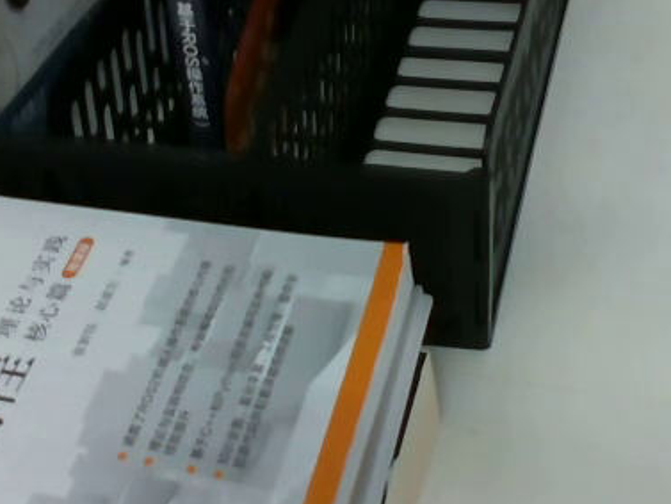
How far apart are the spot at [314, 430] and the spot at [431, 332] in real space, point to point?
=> 11 centimeters.
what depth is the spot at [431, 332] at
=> 42 centimeters.
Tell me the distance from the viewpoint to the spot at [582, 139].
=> 50 centimeters.
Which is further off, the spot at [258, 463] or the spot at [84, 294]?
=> The spot at [84, 294].
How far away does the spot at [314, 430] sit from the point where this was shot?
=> 32 centimeters.
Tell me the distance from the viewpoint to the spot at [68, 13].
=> 50 centimeters.
